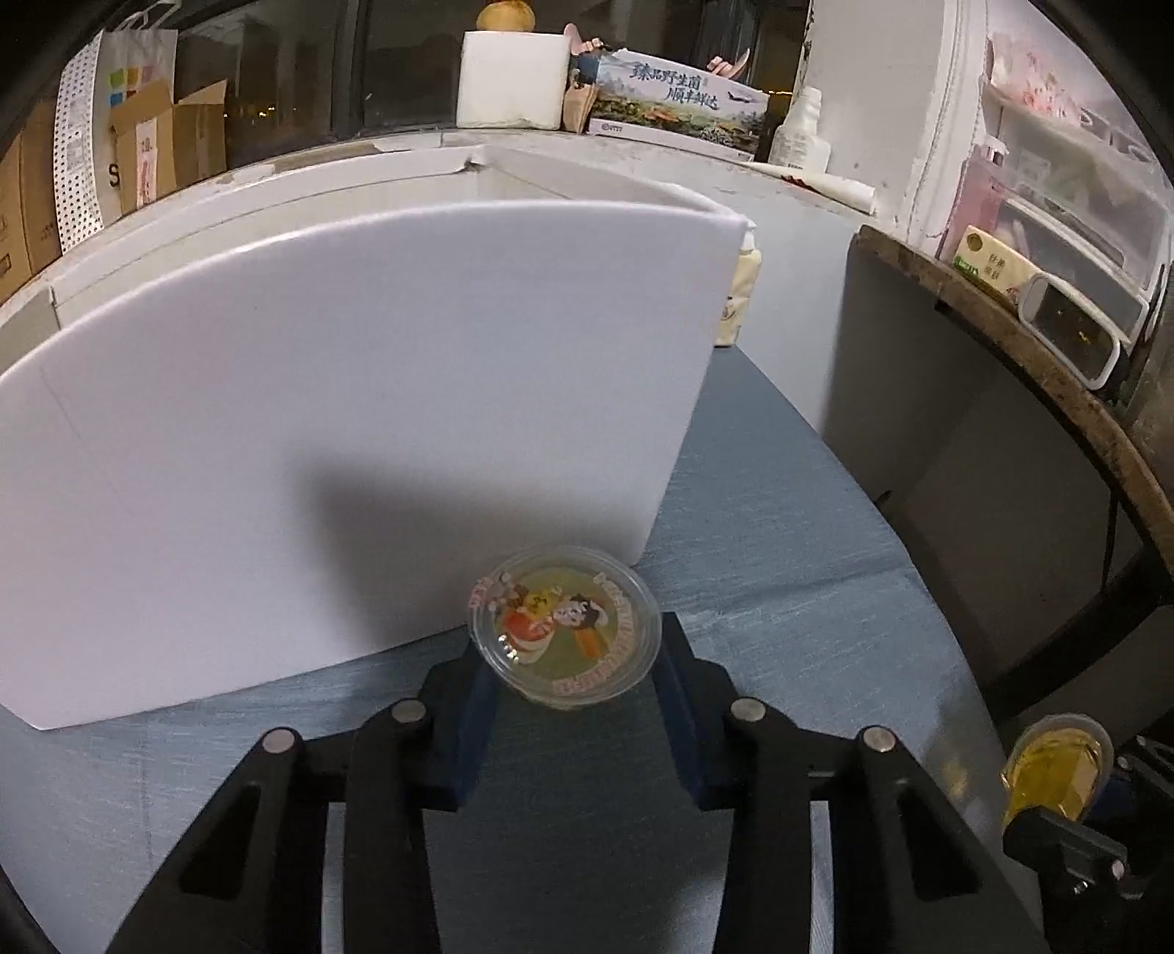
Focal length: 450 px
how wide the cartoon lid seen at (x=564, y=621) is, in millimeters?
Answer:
I'd put it at 43 mm.
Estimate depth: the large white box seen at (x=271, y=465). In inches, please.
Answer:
Approximately 2.5 in.
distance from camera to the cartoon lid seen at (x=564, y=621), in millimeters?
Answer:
Roughly 107 mm.
